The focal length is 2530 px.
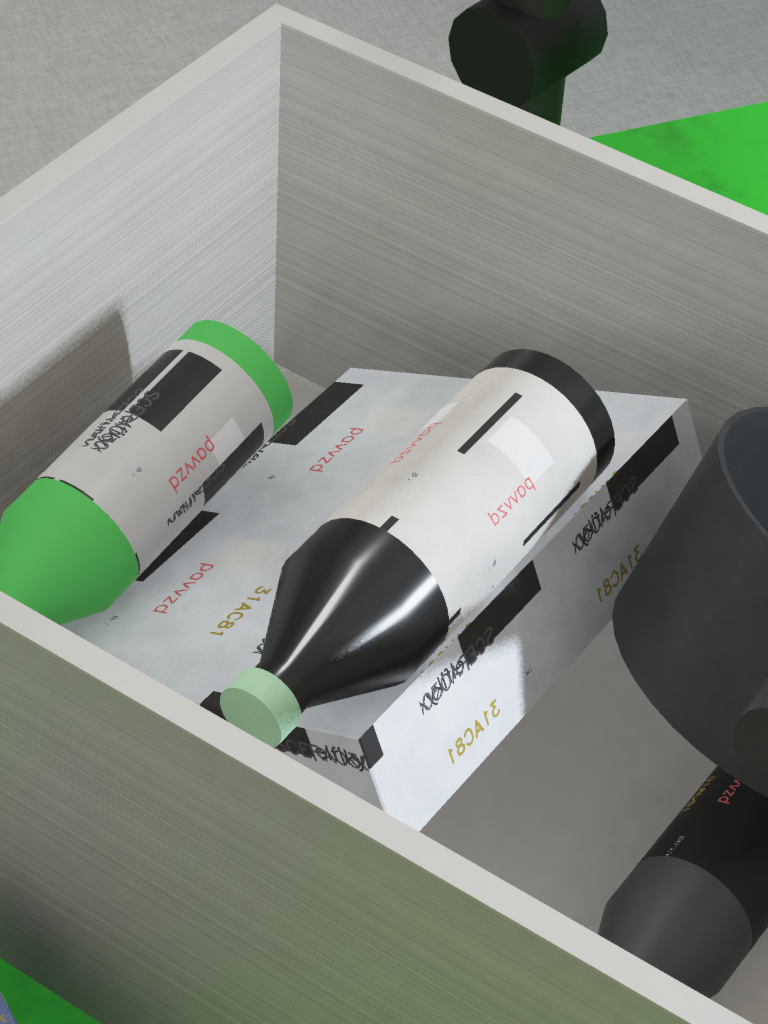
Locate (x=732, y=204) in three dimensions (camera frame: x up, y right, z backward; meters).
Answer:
(0.139, 0.158, -1.141)

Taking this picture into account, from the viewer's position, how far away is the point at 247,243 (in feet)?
4.262

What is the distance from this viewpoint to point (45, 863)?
3.338 ft

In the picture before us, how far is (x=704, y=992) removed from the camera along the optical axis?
1.054 m

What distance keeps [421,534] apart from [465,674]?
7.8 cm

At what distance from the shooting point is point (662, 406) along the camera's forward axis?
1169mm

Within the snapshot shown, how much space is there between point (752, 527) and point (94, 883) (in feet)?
0.984

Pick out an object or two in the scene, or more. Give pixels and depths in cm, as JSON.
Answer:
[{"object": "bottle", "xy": [425, 540], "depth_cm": 101.1}]

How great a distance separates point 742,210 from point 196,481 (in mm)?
276

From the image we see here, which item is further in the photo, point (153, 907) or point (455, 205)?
point (455, 205)

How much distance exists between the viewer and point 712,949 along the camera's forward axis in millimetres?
1048

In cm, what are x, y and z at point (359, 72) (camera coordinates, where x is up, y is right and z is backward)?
(21.2, -1.2, -121.9)

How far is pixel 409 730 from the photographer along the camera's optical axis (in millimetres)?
1033

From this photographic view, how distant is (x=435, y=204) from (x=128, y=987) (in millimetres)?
422

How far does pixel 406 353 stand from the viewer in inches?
51.70

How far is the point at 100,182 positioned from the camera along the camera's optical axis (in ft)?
3.803

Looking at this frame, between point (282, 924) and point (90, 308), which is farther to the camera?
point (90, 308)
